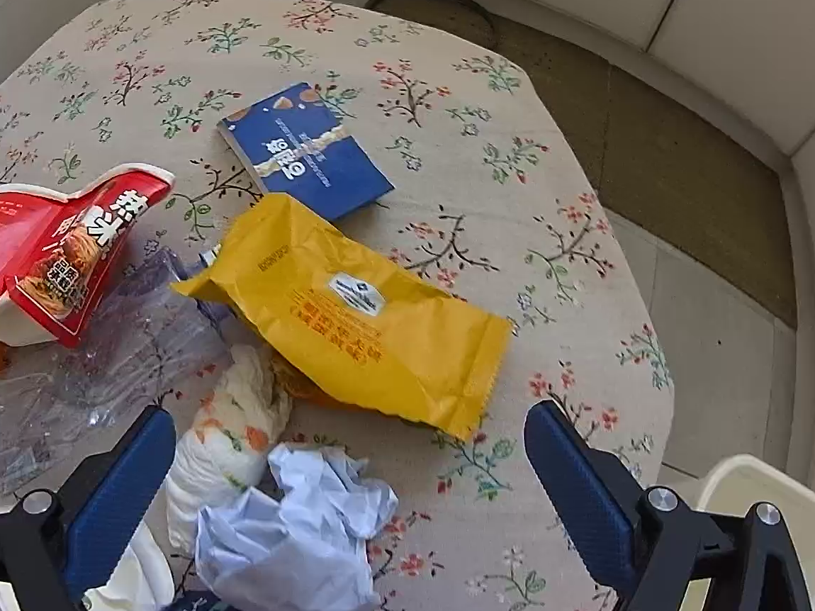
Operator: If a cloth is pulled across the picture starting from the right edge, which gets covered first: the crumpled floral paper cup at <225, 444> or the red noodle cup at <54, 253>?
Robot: The crumpled floral paper cup
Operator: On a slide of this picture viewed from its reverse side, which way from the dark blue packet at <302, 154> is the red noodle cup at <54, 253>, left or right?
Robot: Right
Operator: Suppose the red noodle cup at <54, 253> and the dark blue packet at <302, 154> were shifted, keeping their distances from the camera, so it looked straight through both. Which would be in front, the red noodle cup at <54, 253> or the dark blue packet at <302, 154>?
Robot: The red noodle cup
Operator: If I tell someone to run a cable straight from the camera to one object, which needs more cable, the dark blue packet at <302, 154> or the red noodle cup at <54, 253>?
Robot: The dark blue packet
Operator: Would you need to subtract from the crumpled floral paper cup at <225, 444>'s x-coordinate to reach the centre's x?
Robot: No
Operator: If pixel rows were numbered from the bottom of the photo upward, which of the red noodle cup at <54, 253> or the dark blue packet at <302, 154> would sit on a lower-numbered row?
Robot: The red noodle cup
